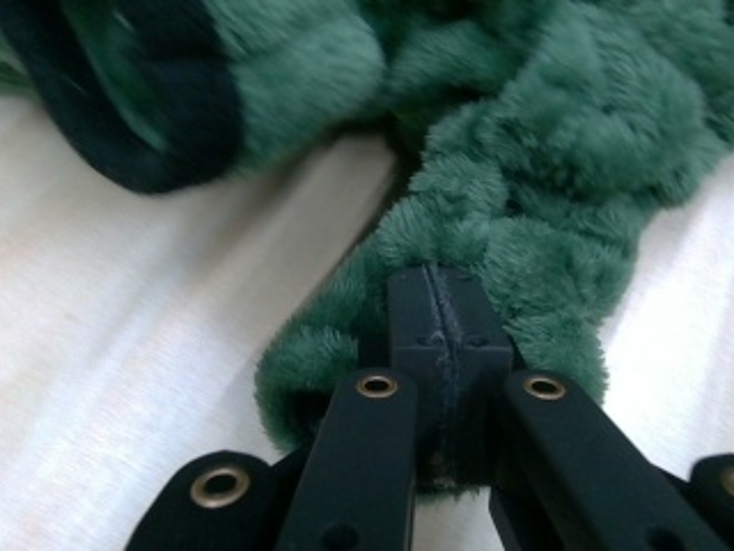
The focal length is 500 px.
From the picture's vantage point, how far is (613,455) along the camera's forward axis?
56 millimetres

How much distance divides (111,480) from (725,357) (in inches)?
5.55

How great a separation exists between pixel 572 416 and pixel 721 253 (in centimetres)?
9.6

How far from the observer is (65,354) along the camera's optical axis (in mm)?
112

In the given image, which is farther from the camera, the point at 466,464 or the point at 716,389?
the point at 716,389

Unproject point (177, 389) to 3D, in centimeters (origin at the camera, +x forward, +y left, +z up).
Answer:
(11.0, 4.1, -2.5)

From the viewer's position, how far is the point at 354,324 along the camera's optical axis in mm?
92

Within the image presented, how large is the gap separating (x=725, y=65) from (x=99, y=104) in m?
0.133

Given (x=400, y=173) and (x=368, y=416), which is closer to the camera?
(x=368, y=416)

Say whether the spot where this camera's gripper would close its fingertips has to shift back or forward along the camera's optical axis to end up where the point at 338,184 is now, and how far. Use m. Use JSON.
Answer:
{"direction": "forward", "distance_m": 0.019}

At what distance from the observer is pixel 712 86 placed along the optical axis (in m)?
0.106

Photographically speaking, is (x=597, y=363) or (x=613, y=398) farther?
(x=613, y=398)

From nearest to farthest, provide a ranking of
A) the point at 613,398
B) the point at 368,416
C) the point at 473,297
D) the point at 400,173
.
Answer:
1. the point at 368,416
2. the point at 473,297
3. the point at 613,398
4. the point at 400,173

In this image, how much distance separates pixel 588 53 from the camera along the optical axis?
94mm

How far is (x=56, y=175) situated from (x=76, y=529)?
0.085 meters

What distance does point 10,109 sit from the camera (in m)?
0.138

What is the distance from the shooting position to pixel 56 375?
0.360ft

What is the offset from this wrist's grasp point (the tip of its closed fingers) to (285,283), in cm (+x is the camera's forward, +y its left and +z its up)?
(0.7, 3.3, 0.6)

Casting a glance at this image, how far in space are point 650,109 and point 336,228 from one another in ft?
0.241

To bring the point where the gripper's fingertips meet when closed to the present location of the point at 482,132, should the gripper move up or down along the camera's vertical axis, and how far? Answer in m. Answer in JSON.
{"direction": "up", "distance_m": 0.036}

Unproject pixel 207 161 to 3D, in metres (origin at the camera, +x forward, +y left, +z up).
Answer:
(0.100, 0.032, 0.023)

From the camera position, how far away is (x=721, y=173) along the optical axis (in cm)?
13.8

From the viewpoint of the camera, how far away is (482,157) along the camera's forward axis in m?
0.099

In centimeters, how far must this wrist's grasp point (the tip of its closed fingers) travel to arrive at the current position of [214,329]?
4.9

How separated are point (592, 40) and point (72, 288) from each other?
4.91 inches

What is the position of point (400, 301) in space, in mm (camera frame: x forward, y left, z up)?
(85, -6, -5)

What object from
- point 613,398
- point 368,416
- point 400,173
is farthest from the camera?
point 400,173
